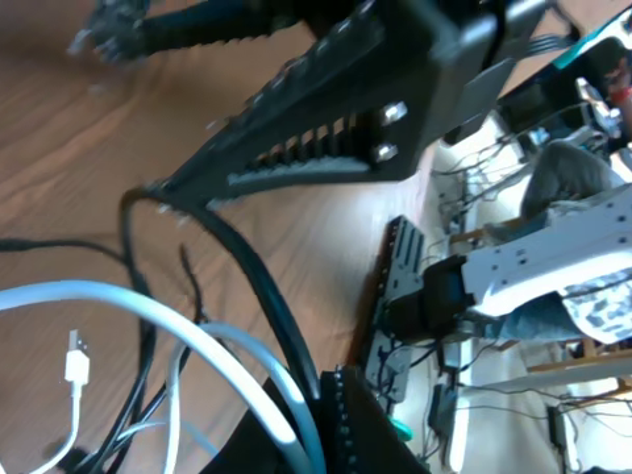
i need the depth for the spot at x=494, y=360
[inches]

Estimated at 87.4 inches.

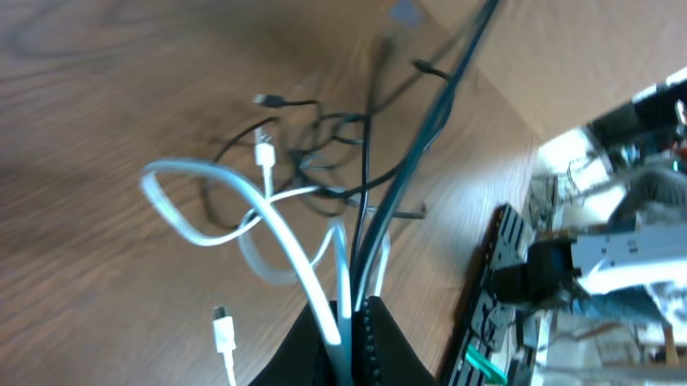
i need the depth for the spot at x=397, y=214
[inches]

Estimated at 22.0 inches.

